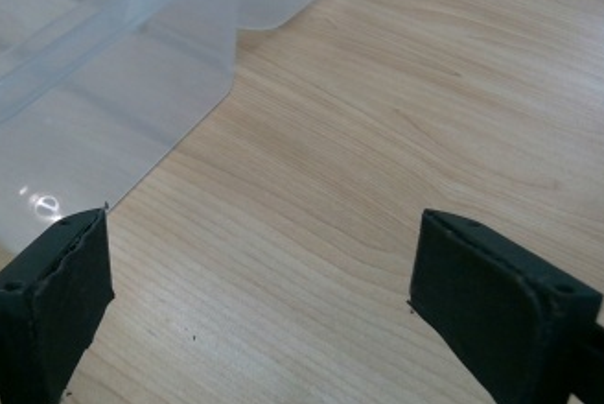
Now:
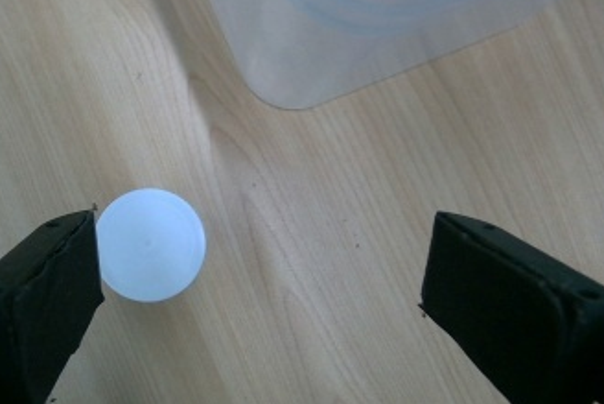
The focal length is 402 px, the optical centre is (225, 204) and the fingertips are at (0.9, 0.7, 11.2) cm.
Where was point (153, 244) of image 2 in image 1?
out of view
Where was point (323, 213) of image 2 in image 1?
[138, 324]
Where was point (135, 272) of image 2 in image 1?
out of view
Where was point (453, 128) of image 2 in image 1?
[225, 184]
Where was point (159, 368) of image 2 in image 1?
out of view
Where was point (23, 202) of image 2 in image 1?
out of view
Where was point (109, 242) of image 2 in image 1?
out of view
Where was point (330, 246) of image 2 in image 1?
[163, 354]
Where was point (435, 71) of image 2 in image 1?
[183, 152]
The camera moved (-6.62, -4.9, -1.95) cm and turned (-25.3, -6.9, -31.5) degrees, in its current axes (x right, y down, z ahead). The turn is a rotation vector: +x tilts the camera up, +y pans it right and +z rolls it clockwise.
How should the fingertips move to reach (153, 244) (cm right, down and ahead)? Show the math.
Match in image 1: out of view, so can't triangulate
Depth by eye ~ 14.0 cm
Right of the camera = (x - centre x) * depth / focal length = (153 - 225) * 14.0 / 402 = -2.5 cm
Down from the camera = (y - centre y) * depth / focal length = (244 - 204) * 14.0 / 402 = 1.4 cm
From the fingertips = (right, down, depth) - fingertips = (-2.5, 1.4, 14.0) - (0.9, 0.7, 11.2) = (-3.4, 0.7, 2.8) cm
Between the fingers? no
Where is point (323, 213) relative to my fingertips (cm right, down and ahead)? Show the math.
Match in image 1: (138, 324)
Lens distortion: small
Corrected for the turn = (138, 324) rotated by (25.3, 6.9, 31.5) degrees = (186, 102)
Parallax in x = 186 - 323 = -137 px
Pixels from centre = 186 - 225 = -39 px
Depth = (focal length * move right - pixels from centre * move ahead) / parallax = (402 * (-6.62) - (-39) * (-1.95)) / (-137) = (-2661.24 - 76.05) / (-137) = -2737.29 / (-137) = 20.0 cm
Right of the camera = (x - centre x) * depth / focal length = (323 - 225) * 20.0 / 402 = 4.9 cm
Down from the camera = (y - centre y) * depth / focal length = (213 - 204) * 20.0 / 402 = 0.4 cm
From the fingertips = (right, down, depth) - fingertips = (4.9, 0.4, 20.0) - (0.9, 0.7, 11.2) = (4.0, -0.3, 8.8) cm
Between the fingers? no
